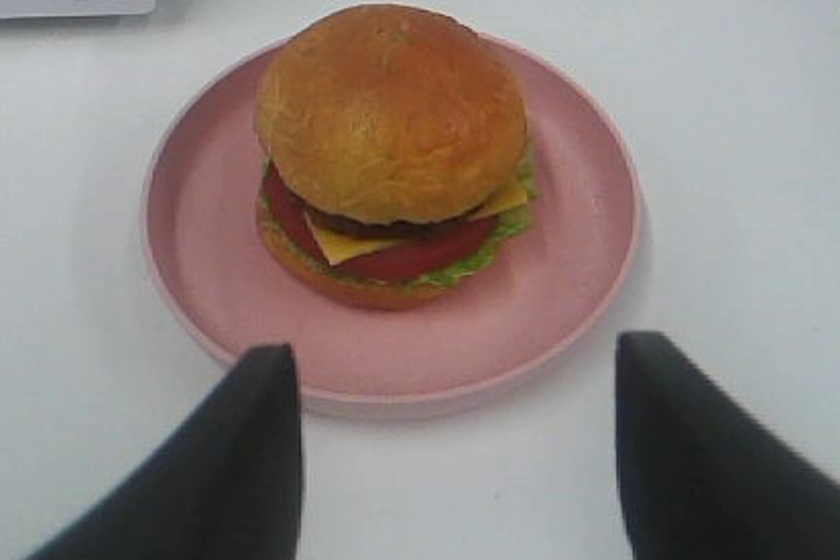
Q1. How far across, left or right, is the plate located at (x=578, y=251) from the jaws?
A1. Right: 6.3 cm

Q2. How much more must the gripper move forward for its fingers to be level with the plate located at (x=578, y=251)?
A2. 29.3 cm

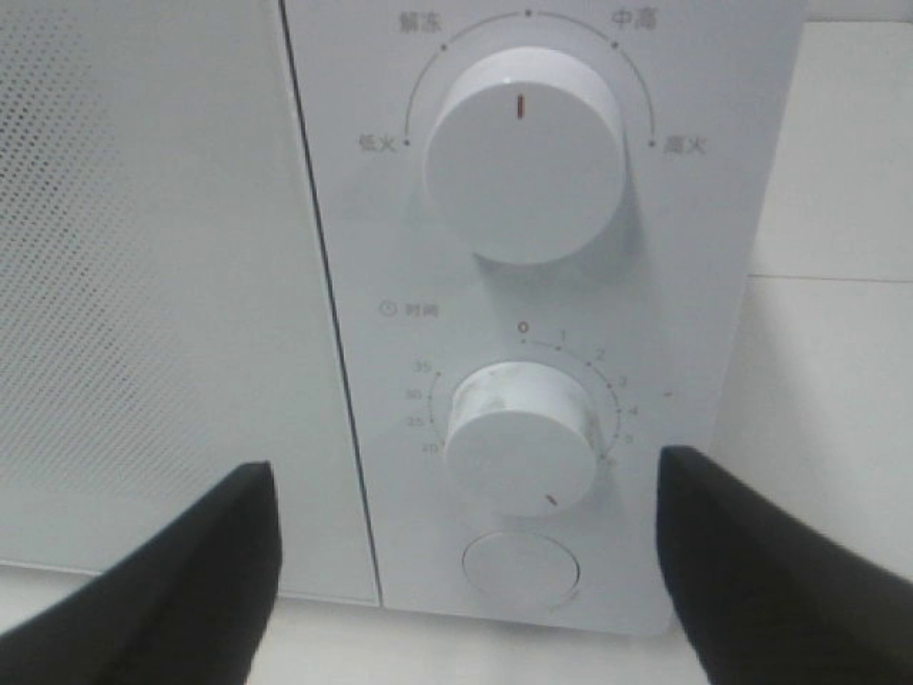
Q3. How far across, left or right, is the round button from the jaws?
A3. Right: 2.2 cm

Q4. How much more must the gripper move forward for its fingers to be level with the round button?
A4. 7.7 cm

